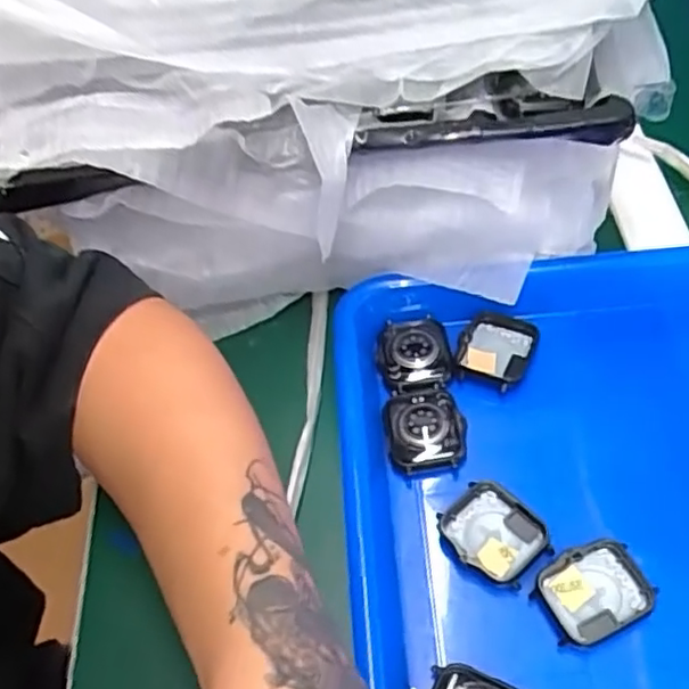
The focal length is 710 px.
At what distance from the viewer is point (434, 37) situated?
0.300 m

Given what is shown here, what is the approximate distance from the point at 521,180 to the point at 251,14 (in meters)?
0.140

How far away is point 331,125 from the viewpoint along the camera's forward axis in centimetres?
32.1

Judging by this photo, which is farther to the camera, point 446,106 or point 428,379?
point 428,379

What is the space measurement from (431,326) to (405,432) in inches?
2.78

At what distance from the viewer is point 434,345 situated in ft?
1.235

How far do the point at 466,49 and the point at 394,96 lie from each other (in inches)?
1.36

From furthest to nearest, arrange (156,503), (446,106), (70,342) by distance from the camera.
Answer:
(446,106) > (70,342) > (156,503)

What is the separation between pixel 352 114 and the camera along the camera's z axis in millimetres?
322

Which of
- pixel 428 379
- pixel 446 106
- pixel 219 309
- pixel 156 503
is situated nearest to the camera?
pixel 156 503

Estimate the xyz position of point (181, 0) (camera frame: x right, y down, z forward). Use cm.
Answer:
(-6.0, -12.7, 29.2)

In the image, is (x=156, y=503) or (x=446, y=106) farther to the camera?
(x=446, y=106)

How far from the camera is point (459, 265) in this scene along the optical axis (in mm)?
386

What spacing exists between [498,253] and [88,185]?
0.201 metres

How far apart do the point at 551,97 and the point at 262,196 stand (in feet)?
0.448

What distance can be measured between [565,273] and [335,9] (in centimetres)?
17.7

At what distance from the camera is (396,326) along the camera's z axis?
1.276 ft

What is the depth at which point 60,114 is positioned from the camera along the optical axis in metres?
0.319

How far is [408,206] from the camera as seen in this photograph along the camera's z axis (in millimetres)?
367

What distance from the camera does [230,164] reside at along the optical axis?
0.329 meters

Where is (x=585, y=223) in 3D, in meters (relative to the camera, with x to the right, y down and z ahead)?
(0.133, -0.065, 0.392)

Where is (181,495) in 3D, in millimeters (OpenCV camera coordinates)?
(-52, 50, 231)

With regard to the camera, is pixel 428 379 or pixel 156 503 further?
pixel 428 379
